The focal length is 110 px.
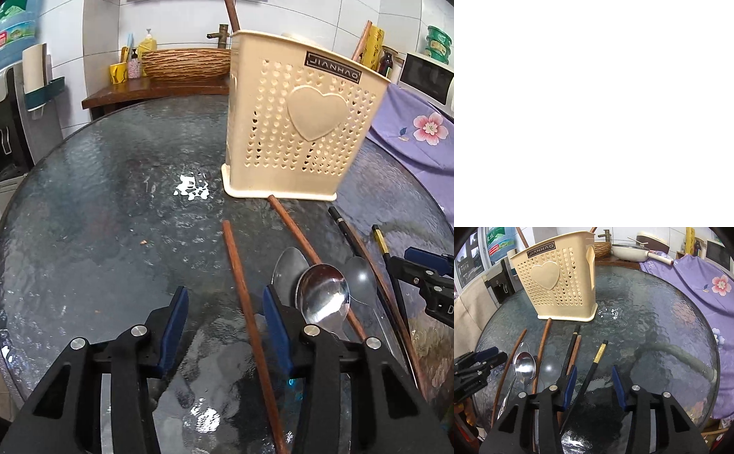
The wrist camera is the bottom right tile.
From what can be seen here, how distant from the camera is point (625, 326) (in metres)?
0.188

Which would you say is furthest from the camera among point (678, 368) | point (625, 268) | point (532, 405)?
point (625, 268)

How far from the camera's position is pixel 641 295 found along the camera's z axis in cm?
25.9

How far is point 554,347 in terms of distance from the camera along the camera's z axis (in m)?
0.171

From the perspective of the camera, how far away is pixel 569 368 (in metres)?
0.140

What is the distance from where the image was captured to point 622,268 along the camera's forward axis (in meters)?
0.451

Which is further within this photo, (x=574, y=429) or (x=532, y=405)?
(x=574, y=429)

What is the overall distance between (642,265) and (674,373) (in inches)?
28.33

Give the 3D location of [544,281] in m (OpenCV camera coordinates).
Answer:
(-0.081, -0.095, 0.144)

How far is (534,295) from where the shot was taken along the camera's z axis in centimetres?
17.3

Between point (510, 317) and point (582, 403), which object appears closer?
point (582, 403)

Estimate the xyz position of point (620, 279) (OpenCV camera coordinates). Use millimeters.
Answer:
(94, -217, 338)

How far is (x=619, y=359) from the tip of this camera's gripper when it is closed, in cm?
4.1

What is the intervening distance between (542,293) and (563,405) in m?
0.181

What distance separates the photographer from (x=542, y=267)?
0.397ft

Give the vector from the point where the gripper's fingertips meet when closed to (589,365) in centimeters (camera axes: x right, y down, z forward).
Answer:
(-0.7, -0.1, 1.8)

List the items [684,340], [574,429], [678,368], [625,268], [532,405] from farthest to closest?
[625,268] > [684,340] > [678,368] > [574,429] > [532,405]

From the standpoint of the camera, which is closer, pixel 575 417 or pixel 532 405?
pixel 532 405

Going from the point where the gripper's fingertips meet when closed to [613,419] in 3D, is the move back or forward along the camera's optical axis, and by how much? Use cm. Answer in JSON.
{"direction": "back", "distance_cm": 3.0}

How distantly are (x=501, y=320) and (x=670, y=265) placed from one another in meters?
0.889

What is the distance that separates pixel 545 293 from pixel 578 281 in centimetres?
7.1

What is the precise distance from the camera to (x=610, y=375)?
13.5 cm

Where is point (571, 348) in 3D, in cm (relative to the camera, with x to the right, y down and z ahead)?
(-3.5, 1.3, 16.2)

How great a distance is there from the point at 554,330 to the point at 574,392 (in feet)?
0.403

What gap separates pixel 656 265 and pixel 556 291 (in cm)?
69.8

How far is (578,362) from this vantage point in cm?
15.0

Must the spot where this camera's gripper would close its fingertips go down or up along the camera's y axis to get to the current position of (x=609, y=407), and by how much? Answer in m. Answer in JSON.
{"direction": "down", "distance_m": 0.044}
